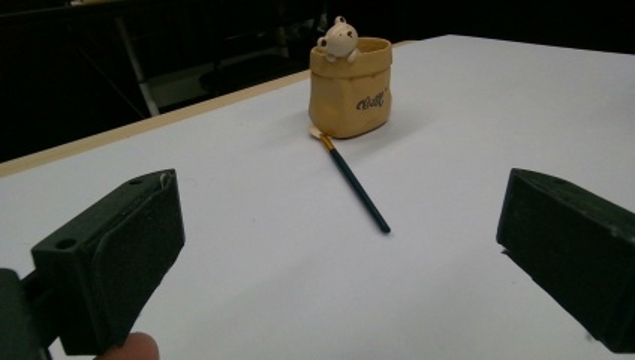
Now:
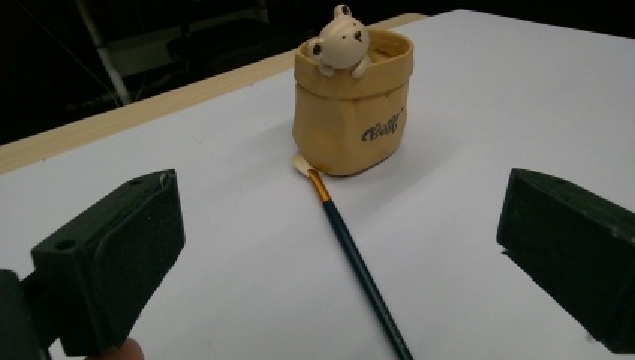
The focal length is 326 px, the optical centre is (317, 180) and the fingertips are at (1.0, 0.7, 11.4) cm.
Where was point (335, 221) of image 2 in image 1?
[339, 161]
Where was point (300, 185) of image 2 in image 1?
[313, 144]
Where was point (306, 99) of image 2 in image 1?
[317, 82]
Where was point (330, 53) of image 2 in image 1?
[332, 45]
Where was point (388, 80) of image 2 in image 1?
[373, 65]
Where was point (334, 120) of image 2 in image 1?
[337, 94]
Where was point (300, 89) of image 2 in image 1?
[313, 75]
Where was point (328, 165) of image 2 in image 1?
[334, 129]
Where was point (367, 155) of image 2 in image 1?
[361, 121]
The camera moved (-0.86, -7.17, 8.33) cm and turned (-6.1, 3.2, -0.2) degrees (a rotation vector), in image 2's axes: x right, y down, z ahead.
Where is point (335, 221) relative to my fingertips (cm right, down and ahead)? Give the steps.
In image 1: (339, 161)
Lens distortion: small
With the camera's turn undone = (339, 161) rotated by (6.1, -3.2, 0.2) degrees = (321, 126)
Disparity in y = 126 - 221 = -95 px
Pixels from centre = 126 - 180 = -54 px
Depth = (focal length * move down - pixels from centre * move ahead) / disparity = (326 * (-7.17) - (-54) * 8.33) / (-95) = (-2337.42 - (-449.82)) / (-95) = -1887.6 / (-95) = 19.9 cm
Right of the camera = (x - centre x) * depth / focal length = (335 - 317) * 19.9 / 326 = 1.1 cm
Down from the camera = (y - centre y) * depth / focal length = (221 - 180) * 19.9 / 326 = 2.5 cm
From the fingertips = (right, down, depth) - fingertips = (1.1, 2.5, 19.9) - (1.0, 0.7, 11.4) = (0.1, 1.8, 8.5) cm
Between the fingers? no
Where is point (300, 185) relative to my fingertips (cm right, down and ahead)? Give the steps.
In image 1: (313, 144)
Lens distortion: small
With the camera's turn undone = (313, 144) rotated by (6.1, -3.2, 0.2) degrees = (295, 108)
Disparity in y = 108 - 185 = -77 px
Pixels from centre = 108 - 180 = -72 px
Depth = (focal length * move down - pixels from centre * move ahead) / disparity = (326 * (-7.17) - (-72) * 8.33) / (-77) = (-2337.42 - (-599.76)) / (-77) = -1737.66 / (-77) = 22.6 cm
Right of the camera = (x - centre x) * depth / focal length = (300 - 317) * 22.6 / 326 = -1.2 cm
Down from the camera = (y - centre y) * depth / focal length = (185 - 180) * 22.6 / 326 = 0.3 cm
From the fingertips = (right, down, depth) - fingertips = (-1.2, 0.3, 22.6) - (1.0, 0.7, 11.4) = (-2.2, -0.4, 11.2) cm
Between the fingers? no
